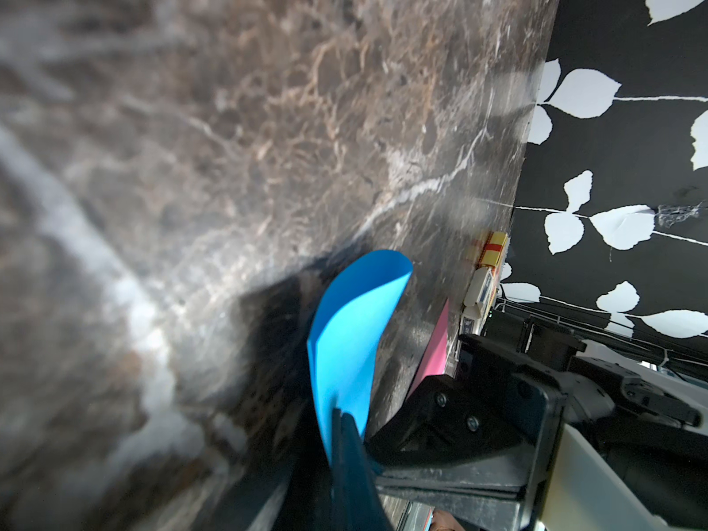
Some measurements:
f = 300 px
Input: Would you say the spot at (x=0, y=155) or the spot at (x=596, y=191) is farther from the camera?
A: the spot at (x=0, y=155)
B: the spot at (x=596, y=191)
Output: B
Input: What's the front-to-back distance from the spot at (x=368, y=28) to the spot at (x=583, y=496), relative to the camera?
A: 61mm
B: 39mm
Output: A
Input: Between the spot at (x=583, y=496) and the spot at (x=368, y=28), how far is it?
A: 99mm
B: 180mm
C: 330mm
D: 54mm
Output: B
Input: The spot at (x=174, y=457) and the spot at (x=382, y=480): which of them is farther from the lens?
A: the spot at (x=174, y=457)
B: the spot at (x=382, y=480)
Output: B
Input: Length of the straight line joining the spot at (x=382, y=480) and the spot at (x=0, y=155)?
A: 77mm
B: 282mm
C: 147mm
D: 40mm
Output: C
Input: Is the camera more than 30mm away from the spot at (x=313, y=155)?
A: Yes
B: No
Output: A
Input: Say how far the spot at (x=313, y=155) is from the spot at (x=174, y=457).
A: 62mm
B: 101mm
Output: A
